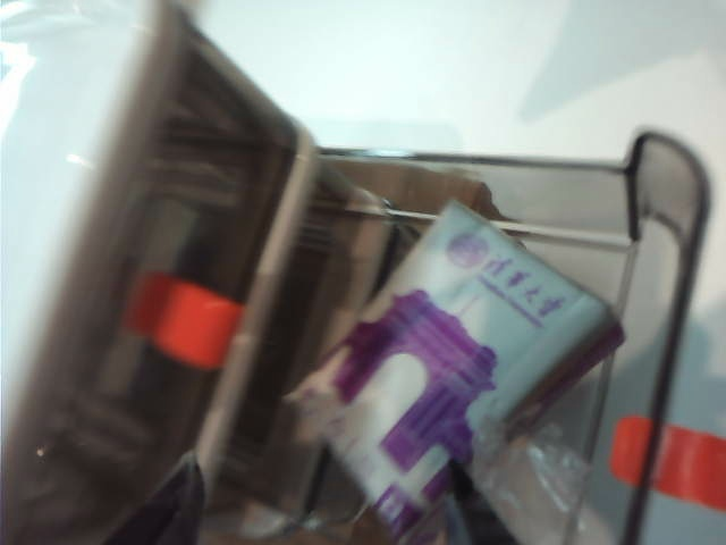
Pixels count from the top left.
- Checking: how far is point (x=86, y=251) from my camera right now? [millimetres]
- 104 millimetres
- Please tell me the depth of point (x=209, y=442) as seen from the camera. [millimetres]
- 137 millimetres
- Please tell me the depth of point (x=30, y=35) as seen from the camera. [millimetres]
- 129 millimetres
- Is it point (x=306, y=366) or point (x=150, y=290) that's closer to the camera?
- point (x=150, y=290)
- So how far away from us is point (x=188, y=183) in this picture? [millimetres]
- 124 millimetres
